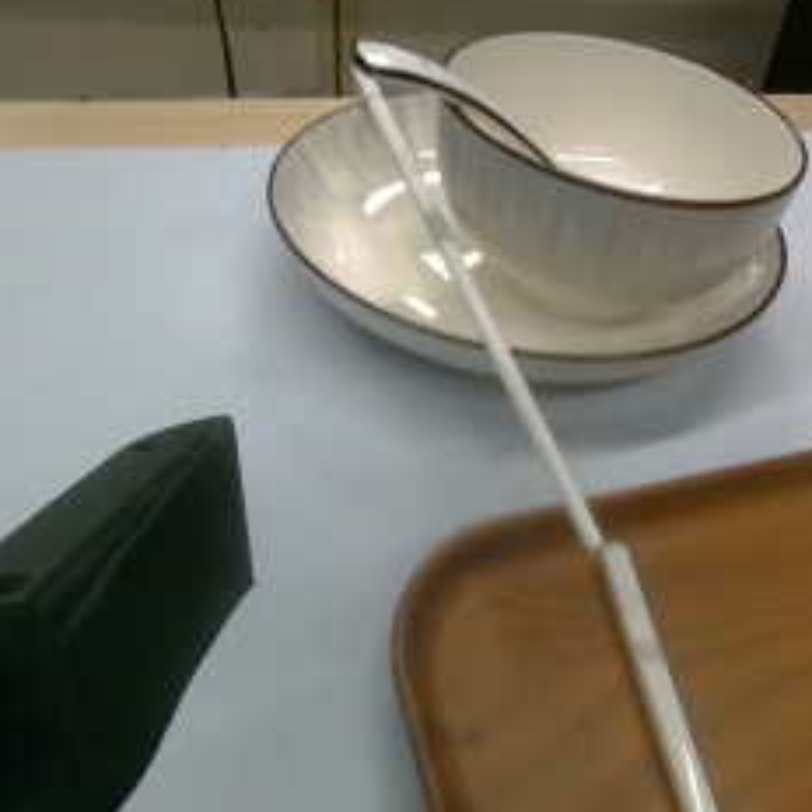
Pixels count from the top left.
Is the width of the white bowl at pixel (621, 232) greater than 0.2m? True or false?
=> False.
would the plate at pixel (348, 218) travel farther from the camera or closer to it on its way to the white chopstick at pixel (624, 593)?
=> Closer.
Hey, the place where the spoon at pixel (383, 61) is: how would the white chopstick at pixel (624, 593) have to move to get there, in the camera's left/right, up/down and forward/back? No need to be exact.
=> 0.06m to the left, then 0.13m up, then 0.01m forward.
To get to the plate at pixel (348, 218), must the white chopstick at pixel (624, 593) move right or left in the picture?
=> Left.
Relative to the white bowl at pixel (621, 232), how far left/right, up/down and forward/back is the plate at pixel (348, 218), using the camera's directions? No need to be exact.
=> 0.09m to the left, then 0.02m up, then 0.08m forward.
